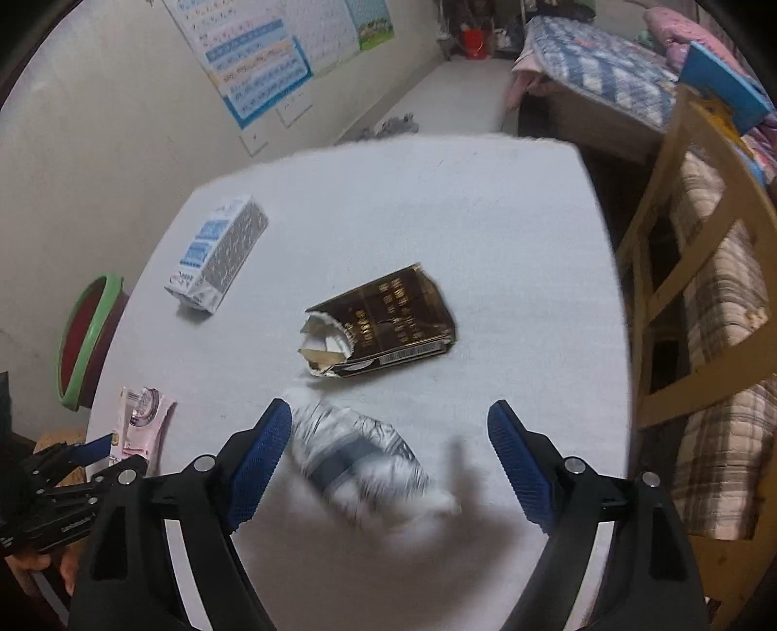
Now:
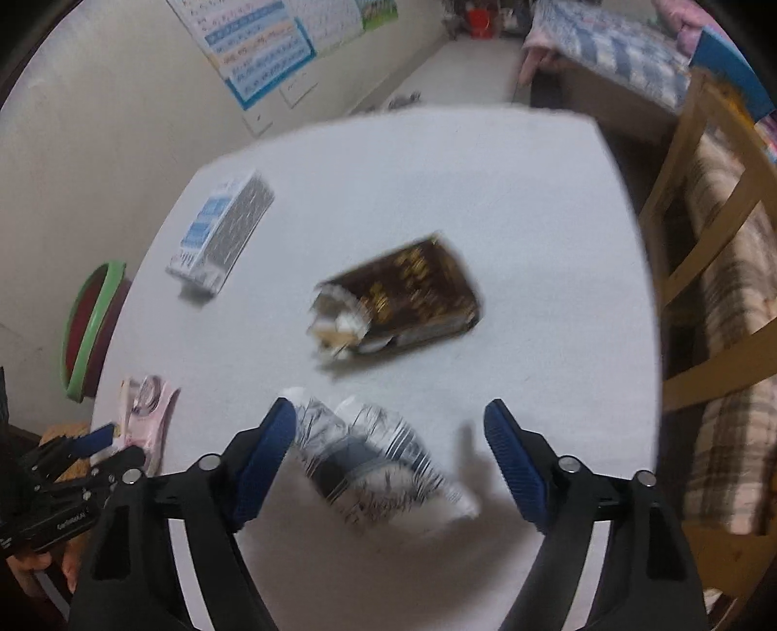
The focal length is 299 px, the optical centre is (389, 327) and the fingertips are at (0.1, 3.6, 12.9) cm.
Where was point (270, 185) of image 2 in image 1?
[265, 210]
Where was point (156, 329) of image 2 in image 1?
[154, 344]
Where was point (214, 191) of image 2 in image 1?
[211, 214]
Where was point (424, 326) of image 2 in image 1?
[404, 349]
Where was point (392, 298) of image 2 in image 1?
[375, 323]
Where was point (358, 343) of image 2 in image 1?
[344, 363]
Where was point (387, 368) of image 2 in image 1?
[371, 387]
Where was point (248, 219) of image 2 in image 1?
[244, 243]
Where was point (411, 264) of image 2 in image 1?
[393, 291]
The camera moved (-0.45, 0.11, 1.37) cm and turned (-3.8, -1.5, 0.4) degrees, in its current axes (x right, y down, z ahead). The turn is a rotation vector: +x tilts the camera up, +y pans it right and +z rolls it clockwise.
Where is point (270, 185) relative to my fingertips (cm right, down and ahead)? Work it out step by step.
Match in image 1: (265, 210)
Lens distortion: too large to triangulate
Estimated depth ≈ 25.9 cm
Right of the camera ≈ -11.9 cm
Down from the camera ≈ -14.2 cm
Offset = (right, down, depth) - fingertips = (-11.9, -14.2, 25.9) - (0.1, 3.6, 12.9) = (-12.0, -17.8, 13.0) cm
Is that point where the fingertips would close? no
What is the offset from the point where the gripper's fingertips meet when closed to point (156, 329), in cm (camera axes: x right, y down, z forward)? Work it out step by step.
Match in image 1: (154, 344)
Lens distortion: too large to triangulate
Estimated depth ≈ 23.4 cm
Right of the camera ≈ -23.5 cm
Down from the camera ≈ 0.3 cm
Offset = (right, down, depth) - fingertips = (-23.5, 0.3, 23.4) - (0.1, 3.6, 12.9) = (-23.6, -3.3, 10.5) cm
Is that point where the fingertips would close? no
